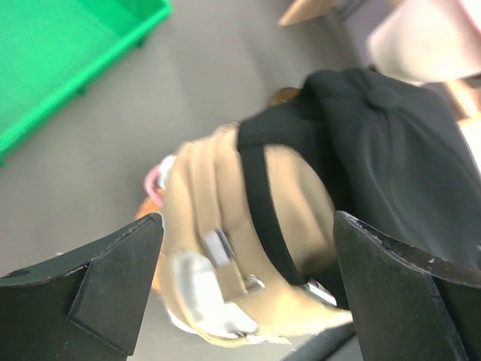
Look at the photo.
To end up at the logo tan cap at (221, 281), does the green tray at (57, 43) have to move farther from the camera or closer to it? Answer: closer
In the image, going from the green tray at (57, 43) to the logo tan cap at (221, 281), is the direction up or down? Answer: down
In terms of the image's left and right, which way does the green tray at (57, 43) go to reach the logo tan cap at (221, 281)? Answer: right
